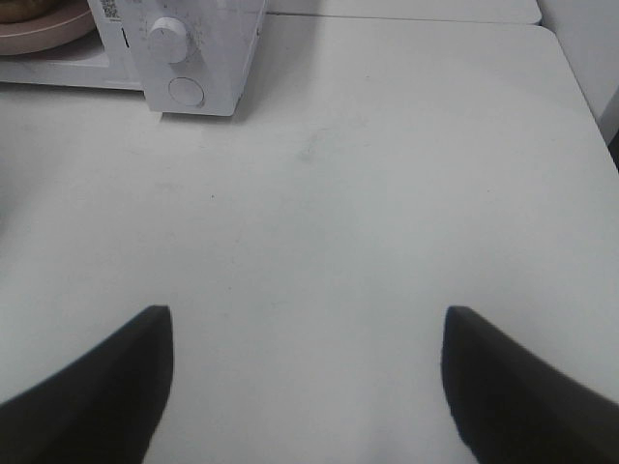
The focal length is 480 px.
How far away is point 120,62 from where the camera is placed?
48.1 cm

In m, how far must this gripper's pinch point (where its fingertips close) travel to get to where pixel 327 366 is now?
0.253

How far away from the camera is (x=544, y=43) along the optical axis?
64.5 cm

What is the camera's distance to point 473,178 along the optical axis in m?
0.486

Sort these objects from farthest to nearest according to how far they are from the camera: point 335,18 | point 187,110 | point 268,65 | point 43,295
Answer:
point 335,18, point 268,65, point 187,110, point 43,295

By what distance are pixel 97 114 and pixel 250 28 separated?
202mm

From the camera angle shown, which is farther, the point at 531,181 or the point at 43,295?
the point at 531,181

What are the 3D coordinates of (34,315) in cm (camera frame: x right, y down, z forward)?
(-21.9, 8.1, 38.8)

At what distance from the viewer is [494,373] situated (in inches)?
3.72

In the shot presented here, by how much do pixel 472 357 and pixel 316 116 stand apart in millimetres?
468

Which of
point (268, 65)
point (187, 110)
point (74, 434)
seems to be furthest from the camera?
point (268, 65)

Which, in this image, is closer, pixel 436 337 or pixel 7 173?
pixel 436 337

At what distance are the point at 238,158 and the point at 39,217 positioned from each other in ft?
0.636

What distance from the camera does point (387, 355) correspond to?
0.365 meters

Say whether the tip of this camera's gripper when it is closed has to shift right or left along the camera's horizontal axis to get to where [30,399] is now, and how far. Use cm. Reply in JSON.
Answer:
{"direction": "left", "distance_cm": 4.3}

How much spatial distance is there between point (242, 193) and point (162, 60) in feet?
0.474

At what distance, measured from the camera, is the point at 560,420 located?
2.87 inches

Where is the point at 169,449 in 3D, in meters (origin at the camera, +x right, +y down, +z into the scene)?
(-0.094, 0.158, 0.325)

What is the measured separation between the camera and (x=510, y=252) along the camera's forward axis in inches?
16.79

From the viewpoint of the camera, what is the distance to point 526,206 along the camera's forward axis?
1.513ft

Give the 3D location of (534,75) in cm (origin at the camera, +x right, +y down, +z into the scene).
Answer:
(27.5, -16.9, 59.9)

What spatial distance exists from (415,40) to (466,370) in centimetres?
61.6

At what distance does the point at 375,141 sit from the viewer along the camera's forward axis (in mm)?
521

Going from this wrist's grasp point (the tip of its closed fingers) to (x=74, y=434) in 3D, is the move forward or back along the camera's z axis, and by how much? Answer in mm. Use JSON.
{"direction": "back", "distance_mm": 51}

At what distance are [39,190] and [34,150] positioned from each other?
6.3cm

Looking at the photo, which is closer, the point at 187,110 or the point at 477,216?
the point at 477,216

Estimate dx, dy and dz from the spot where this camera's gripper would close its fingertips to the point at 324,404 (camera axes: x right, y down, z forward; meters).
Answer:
(0.010, 0.103, 0.222)
